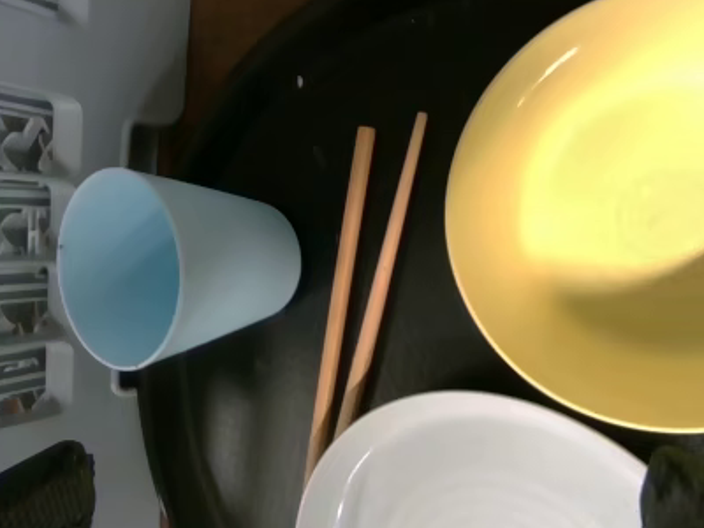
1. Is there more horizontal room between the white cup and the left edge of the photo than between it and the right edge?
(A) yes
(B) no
(B) no
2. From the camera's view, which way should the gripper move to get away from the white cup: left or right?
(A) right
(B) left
(A) right
